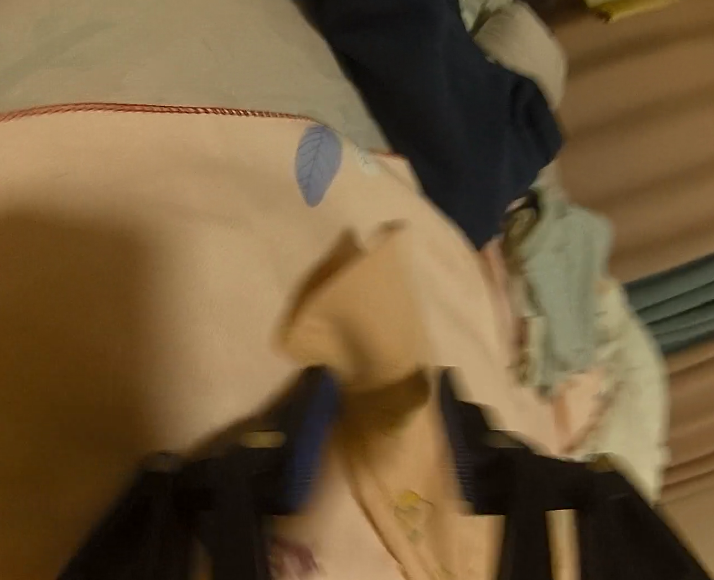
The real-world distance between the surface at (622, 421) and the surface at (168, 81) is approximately 71.7 centimeters.
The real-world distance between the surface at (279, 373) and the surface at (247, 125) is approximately 9.5 centimeters.
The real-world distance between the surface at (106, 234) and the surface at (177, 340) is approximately 3.4 centimeters.
